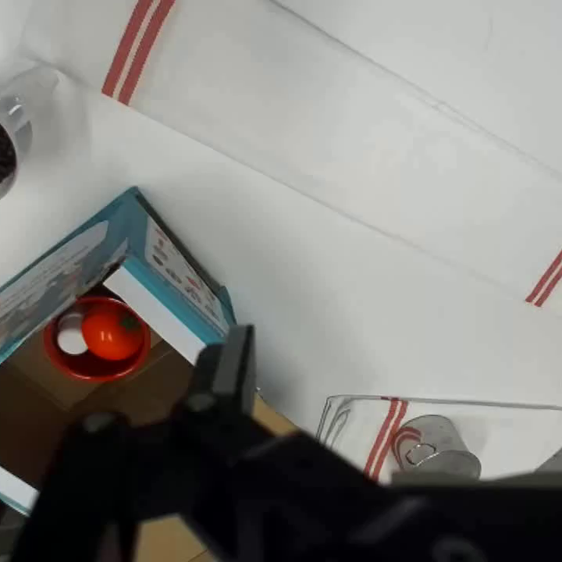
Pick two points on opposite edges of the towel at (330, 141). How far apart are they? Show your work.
Real size: about 13.6 cm
Edges: (304, 194), (370, 62)
Size in the image = sqrt((370 - 304)^2 + (194 - 62)^2) = 148 px
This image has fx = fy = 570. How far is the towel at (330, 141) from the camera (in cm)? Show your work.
Distance = focal length * real size / size in the image = 570 * 13.6 / 148 = 52.4 cm
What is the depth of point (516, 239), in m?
0.637
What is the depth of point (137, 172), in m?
0.533
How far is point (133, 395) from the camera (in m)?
0.593
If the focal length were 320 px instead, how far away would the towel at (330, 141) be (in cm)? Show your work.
Distance = focal length * real size / size in the image = 320 * 13.6 / 148 = 29.4 cm
